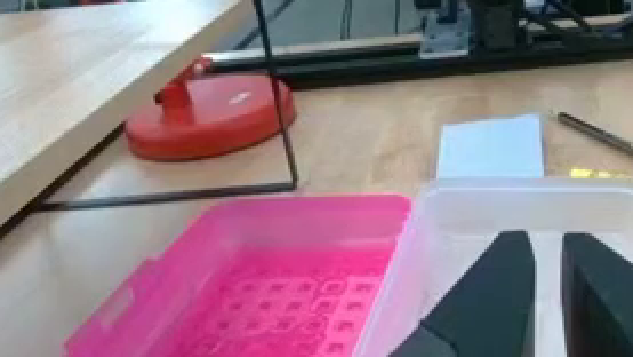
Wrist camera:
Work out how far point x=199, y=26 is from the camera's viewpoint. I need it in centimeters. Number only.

42.3

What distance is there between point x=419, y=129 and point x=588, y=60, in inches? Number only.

8.3

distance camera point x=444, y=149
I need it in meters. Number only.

0.542

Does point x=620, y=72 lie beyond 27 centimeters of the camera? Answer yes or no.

Yes

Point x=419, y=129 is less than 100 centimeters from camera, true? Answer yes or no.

Yes

